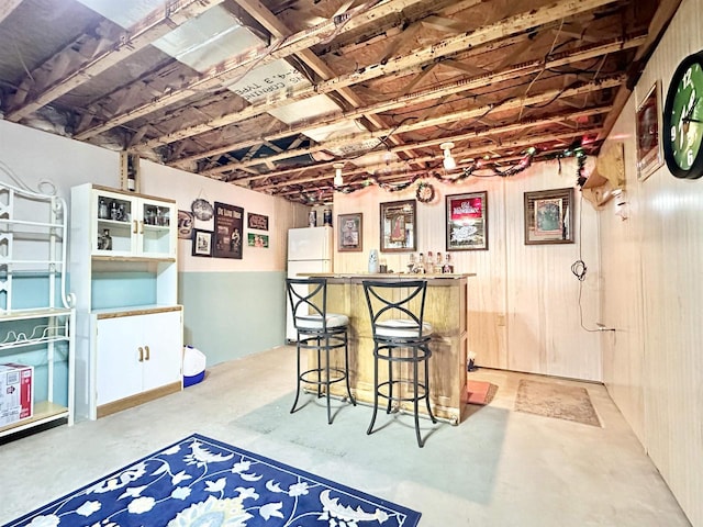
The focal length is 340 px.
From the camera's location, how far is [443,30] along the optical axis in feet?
6.68

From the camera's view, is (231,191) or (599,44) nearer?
(599,44)

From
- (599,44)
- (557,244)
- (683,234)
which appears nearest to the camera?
(683,234)

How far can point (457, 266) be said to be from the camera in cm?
452

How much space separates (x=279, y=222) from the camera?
19.0 ft

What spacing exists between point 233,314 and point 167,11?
12.3 ft

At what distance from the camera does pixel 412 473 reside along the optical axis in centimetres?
205

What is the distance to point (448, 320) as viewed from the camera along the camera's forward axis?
2.82 m

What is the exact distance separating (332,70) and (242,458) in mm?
2727

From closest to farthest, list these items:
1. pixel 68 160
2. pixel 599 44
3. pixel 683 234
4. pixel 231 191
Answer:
pixel 683 234, pixel 599 44, pixel 68 160, pixel 231 191

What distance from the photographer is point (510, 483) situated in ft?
6.40

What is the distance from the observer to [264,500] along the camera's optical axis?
179 centimetres

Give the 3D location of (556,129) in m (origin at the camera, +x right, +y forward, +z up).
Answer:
(2.13, 3.51, 1.40)

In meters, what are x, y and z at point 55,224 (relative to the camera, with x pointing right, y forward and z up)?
(-2.57, 2.93, 0.34)

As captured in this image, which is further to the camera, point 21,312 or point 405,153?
point 405,153

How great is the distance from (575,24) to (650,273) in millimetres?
1599

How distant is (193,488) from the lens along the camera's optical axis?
1887mm

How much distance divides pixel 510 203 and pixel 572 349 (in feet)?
6.12

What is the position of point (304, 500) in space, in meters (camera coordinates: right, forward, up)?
(-0.25, 1.80, -1.26)

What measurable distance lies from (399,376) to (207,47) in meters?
2.86

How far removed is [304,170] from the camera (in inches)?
177

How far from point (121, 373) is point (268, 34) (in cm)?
300

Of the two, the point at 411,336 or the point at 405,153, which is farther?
the point at 405,153
